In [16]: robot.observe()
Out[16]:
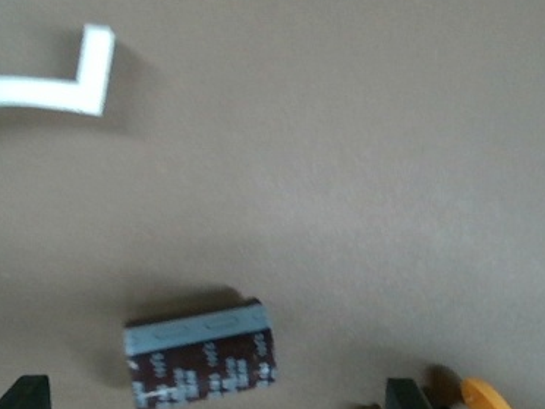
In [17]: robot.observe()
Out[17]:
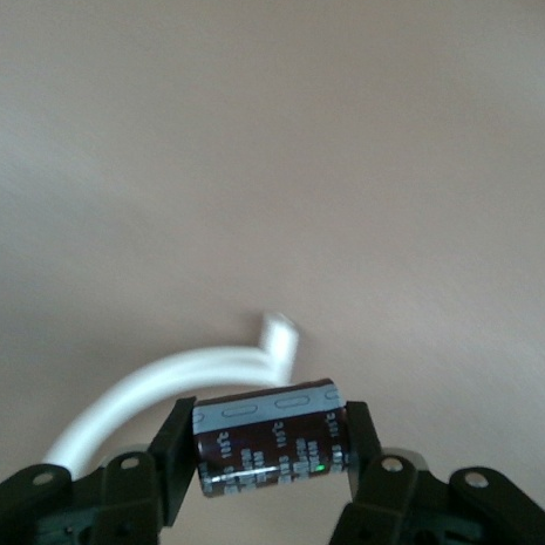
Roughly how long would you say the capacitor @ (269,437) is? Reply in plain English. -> It comes to about 0.047 metres.
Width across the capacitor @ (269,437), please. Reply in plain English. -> Close to 0.028 metres.
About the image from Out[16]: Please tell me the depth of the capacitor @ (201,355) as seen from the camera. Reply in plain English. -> Its depth is about 0.178 metres.
